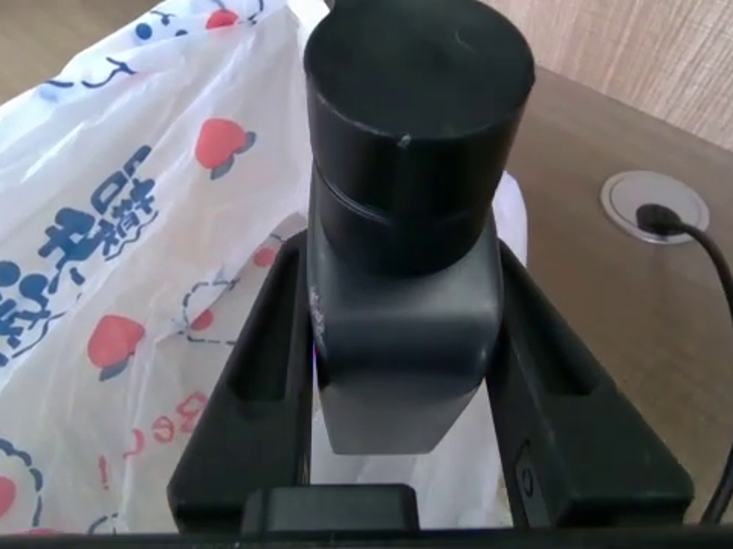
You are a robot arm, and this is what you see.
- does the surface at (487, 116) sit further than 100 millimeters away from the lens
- No
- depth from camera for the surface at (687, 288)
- 263 millimeters
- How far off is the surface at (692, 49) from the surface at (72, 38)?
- 479 millimeters
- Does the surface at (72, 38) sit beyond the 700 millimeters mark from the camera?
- No
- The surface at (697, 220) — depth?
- 292 millimeters
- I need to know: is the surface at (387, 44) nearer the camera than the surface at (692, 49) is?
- Yes
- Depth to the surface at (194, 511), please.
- 66 millimeters
